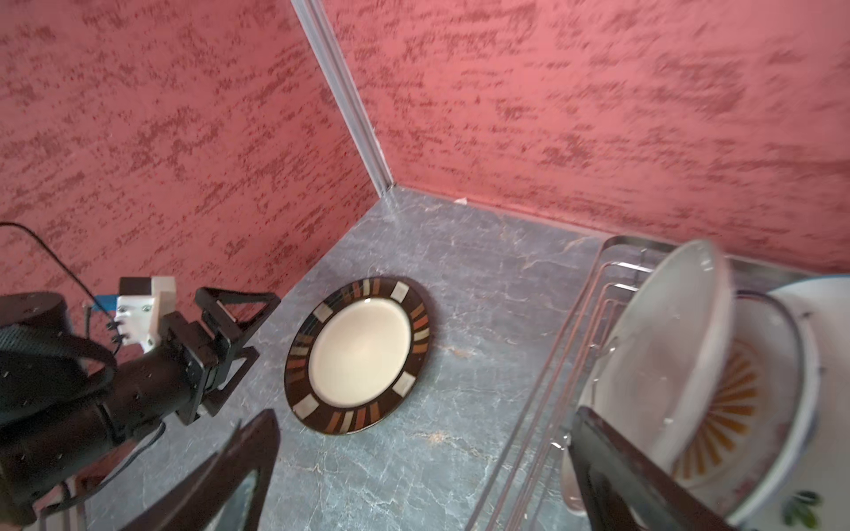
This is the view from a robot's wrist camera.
| fingertips to the dish rack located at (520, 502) | right: 3.9 inches; down: 9.3 inches; forward: 3.7 inches |
| jaw tips to the plate located at (358, 351) forward along the gripper's pointing direction | 10.5 inches |
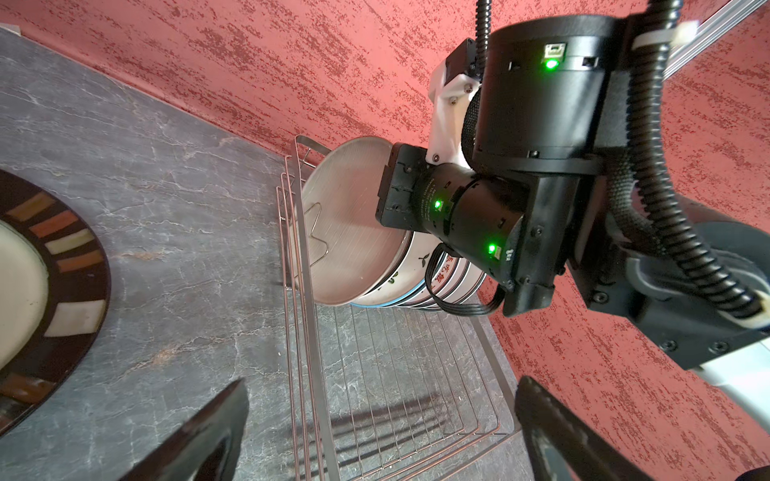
| jaw tips to the dark-rimmed plate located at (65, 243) forward along the gripper's pointing direction | 5.5 inches |
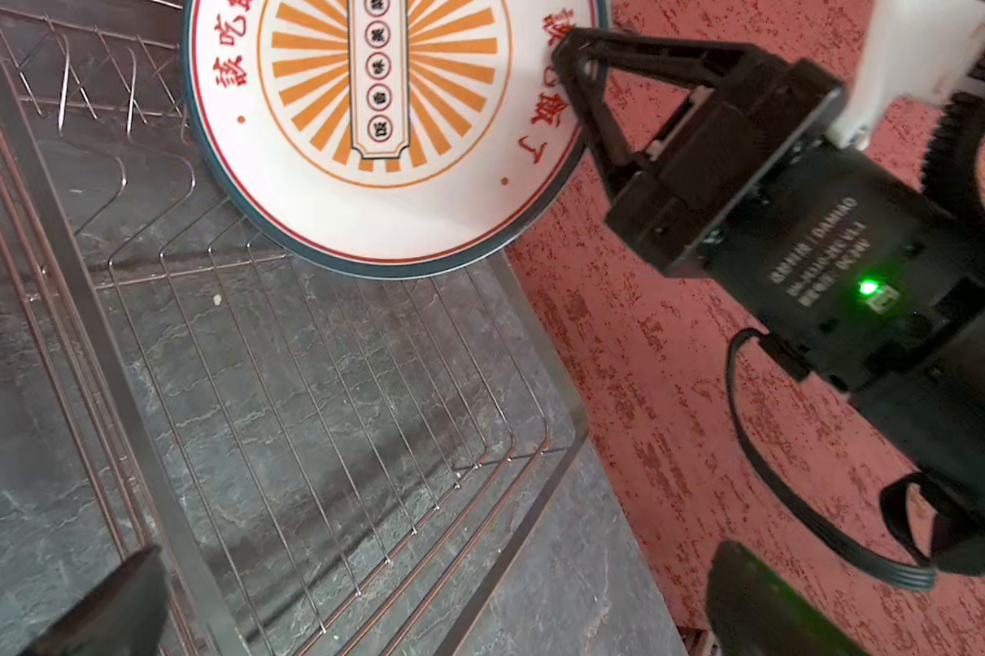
| jaw tips to the dish rack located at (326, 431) forward along the gripper's pointing direction | 8.8 inches |
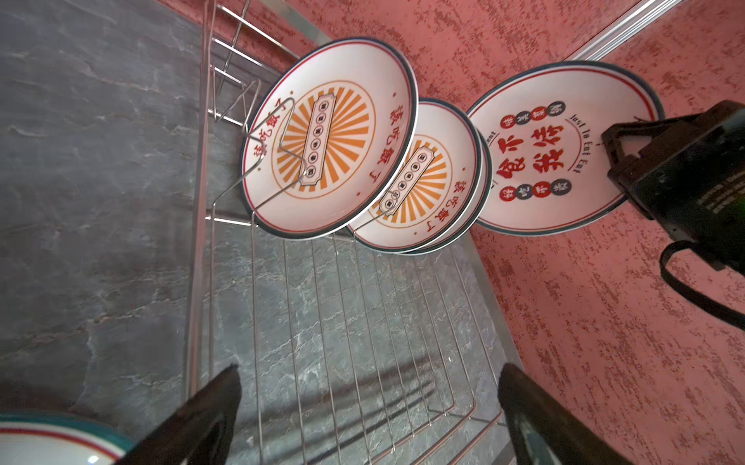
| jaw tips to the dish rack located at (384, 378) forward along the gripper's pointing direction | 5.2 inches |
